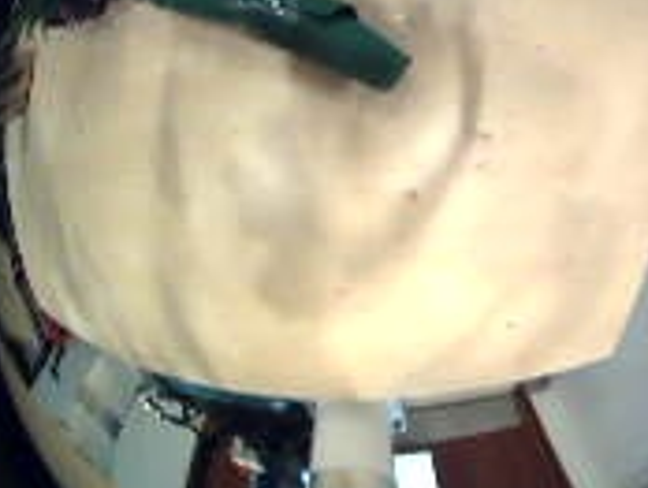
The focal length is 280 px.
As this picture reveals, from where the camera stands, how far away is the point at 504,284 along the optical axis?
0.209 metres

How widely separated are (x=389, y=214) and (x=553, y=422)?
1785 mm

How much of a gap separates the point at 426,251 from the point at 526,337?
0.511ft

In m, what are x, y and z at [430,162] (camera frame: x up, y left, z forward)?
(0.056, -0.069, 0.178)

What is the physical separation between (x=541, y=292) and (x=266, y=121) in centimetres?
27.3

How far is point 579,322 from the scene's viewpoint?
8.35 inches

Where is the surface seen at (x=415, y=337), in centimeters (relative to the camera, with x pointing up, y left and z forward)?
(-9.0, -7.8, 25.5)

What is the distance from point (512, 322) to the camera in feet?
0.743

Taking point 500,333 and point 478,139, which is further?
point 500,333

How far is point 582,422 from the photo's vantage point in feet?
2.814

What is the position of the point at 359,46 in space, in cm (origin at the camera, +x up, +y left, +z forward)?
(10.1, -0.9, 12.9)

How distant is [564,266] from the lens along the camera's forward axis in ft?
0.612

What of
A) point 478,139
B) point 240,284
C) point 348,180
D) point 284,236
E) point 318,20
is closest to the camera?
point 318,20

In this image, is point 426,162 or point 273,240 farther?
point 273,240

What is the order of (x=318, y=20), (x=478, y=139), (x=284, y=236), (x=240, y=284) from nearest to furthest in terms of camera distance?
(x=318, y=20), (x=478, y=139), (x=284, y=236), (x=240, y=284)

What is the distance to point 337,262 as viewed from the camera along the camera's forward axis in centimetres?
23.3

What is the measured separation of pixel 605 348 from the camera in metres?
0.224

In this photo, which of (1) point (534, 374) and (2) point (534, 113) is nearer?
(2) point (534, 113)

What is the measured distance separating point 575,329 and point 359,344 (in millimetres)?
235

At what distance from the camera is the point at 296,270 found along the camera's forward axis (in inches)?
9.66

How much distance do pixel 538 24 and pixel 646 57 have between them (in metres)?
0.110

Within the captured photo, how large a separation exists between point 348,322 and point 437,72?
0.709 feet

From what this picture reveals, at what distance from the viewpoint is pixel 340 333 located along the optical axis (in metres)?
0.269
